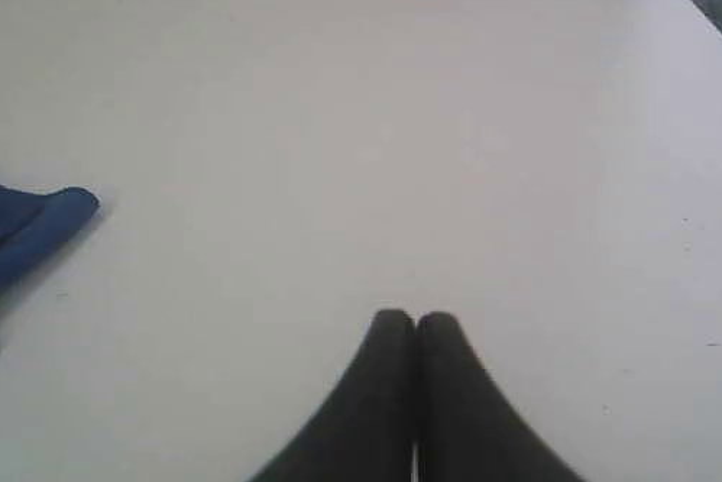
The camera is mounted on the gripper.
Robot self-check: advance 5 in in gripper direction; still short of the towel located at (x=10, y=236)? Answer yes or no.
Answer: Yes.
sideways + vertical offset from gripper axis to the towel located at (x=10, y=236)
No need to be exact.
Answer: Left: 21 cm / down: 9 cm.
